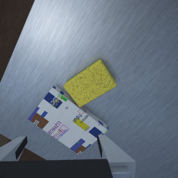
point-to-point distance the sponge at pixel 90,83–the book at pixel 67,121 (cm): 12.5
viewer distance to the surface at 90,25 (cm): 27.2
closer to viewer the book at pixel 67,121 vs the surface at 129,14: surface at 129,14
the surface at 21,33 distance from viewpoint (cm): 28.5
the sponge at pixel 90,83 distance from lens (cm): 28.3
